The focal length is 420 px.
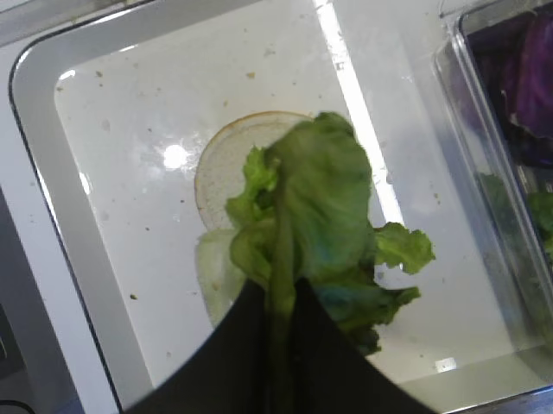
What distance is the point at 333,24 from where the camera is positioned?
0.237 m

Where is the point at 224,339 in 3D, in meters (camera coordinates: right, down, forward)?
(-0.011, 0.029, 0.085)

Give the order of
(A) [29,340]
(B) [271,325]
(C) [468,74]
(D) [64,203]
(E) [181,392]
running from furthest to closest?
(A) [29,340]
(D) [64,203]
(C) [468,74]
(B) [271,325]
(E) [181,392]

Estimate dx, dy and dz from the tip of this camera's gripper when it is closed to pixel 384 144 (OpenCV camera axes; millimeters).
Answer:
(61, -61, 121)

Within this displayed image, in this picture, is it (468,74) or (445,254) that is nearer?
(468,74)

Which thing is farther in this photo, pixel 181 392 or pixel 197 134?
pixel 197 134

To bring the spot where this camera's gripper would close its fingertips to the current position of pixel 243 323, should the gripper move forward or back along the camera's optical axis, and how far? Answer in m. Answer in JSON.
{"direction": "back", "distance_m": 0.029}

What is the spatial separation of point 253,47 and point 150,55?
5.9 centimetres

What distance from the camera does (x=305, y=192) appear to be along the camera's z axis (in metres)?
0.110

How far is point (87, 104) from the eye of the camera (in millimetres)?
247

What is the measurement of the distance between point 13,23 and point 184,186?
136 millimetres

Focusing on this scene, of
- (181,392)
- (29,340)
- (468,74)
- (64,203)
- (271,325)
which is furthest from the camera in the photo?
(29,340)

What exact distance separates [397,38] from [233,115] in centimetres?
10.1

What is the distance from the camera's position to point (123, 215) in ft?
0.824

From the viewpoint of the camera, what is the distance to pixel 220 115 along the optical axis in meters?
0.243

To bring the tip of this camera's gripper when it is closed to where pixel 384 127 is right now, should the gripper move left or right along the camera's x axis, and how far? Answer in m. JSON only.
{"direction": "right", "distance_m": 0.060}

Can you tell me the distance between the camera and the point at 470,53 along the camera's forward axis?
0.644 feet

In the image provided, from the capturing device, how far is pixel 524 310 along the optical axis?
9.56 inches

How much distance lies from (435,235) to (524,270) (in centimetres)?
4.9

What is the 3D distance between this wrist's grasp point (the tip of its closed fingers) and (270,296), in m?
0.018

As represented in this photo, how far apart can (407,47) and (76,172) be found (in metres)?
0.203

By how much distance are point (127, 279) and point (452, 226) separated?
19.4 centimetres

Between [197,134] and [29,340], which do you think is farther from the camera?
[29,340]

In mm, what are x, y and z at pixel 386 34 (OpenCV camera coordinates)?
(60, -89, 236)

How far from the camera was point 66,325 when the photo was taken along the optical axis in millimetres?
261

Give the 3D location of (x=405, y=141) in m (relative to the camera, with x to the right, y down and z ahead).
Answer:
(0.072, -0.030, 0.240)

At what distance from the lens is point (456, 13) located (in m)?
0.234
